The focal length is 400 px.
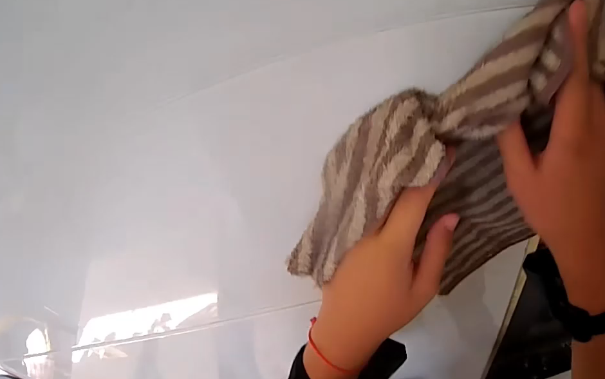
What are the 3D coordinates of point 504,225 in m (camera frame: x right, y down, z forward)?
(0.198, 0.030, 0.350)

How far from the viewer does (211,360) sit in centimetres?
122.9

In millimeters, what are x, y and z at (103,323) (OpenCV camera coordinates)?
(-801, 497, 1357)

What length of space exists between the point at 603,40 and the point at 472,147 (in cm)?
12.9

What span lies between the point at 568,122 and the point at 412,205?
4.40 inches

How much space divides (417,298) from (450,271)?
137 mm

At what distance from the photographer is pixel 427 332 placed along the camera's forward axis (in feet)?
4.511

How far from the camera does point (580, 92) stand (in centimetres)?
18.5

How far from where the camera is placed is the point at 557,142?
202 mm

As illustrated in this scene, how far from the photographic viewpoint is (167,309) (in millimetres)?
1469

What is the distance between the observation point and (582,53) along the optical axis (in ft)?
0.576

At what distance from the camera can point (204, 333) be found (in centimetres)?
130.3

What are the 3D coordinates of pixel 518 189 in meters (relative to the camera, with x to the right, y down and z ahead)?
(0.139, -0.004, 0.229)

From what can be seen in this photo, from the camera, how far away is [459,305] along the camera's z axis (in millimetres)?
1365

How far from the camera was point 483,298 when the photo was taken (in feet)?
4.244
